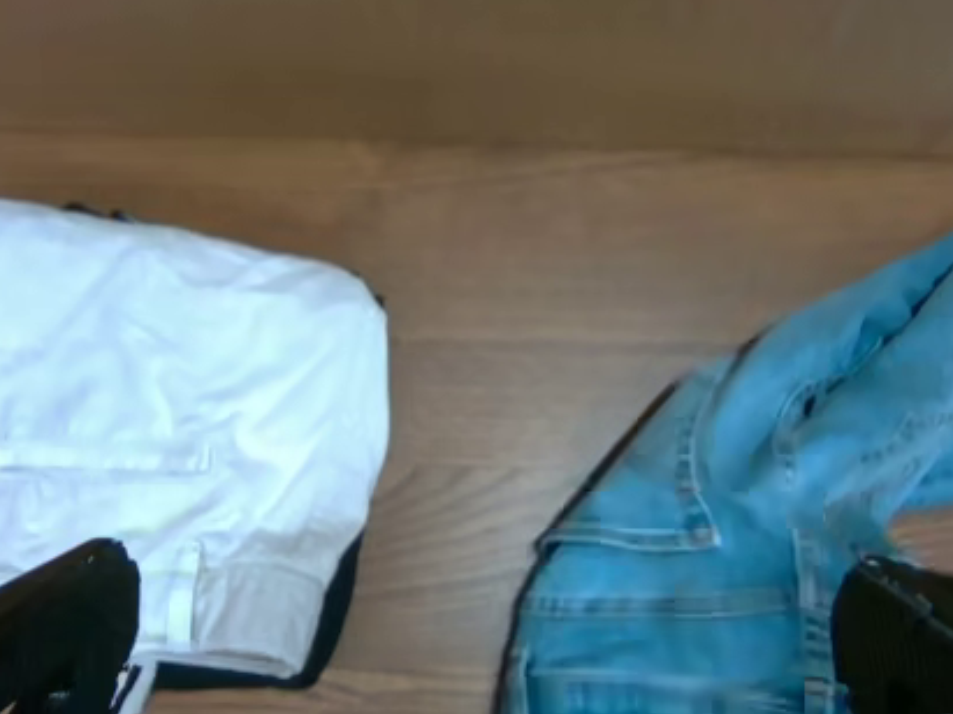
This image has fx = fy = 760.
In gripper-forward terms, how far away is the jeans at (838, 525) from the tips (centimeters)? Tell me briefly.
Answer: 25.3 centimetres.
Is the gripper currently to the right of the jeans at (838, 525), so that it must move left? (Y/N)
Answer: N
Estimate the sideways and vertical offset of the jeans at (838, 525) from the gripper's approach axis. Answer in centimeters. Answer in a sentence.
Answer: You'd move 19.3 centimetres right and 21.4 centimetres down.
